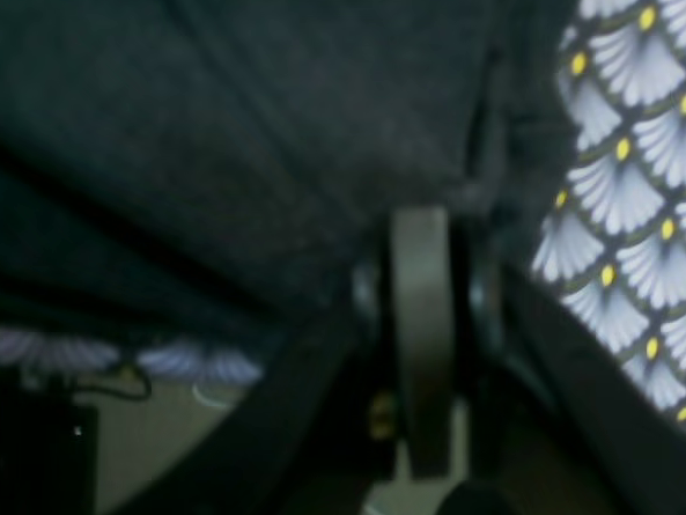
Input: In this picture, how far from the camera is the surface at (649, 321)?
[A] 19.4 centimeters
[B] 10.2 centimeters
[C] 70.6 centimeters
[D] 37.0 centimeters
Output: A
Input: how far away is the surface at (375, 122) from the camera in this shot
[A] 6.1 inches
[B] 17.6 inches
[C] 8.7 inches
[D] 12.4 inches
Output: A
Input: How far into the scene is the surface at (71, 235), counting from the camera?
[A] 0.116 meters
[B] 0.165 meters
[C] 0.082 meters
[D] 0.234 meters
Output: B
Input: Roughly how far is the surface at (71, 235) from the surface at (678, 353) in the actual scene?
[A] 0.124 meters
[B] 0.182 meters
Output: B
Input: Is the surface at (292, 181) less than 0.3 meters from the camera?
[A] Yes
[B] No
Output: A
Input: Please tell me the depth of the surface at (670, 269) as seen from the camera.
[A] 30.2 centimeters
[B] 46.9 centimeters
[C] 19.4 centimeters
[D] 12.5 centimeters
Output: C
